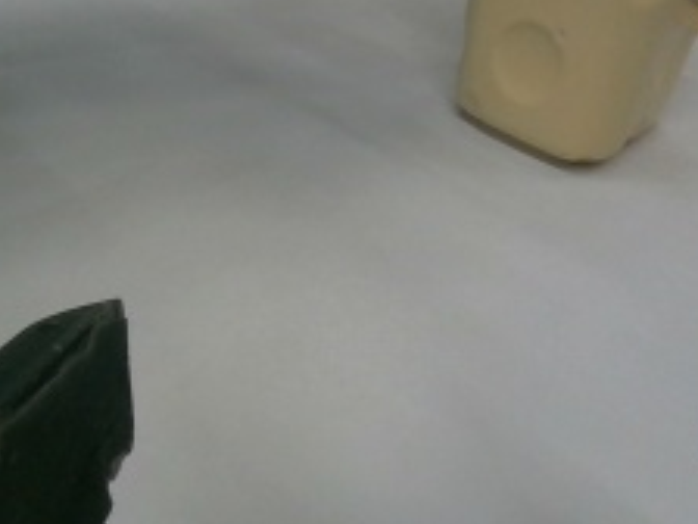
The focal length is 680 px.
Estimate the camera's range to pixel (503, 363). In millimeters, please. Approximately 217 millimetres.
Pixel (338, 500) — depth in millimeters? Estimated at 180 millimetres.
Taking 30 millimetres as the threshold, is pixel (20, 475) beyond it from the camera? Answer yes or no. Yes
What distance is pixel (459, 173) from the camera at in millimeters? About 292 millimetres.
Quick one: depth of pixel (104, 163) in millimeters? About 286 millimetres from the camera.
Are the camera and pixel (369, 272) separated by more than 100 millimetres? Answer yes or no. Yes
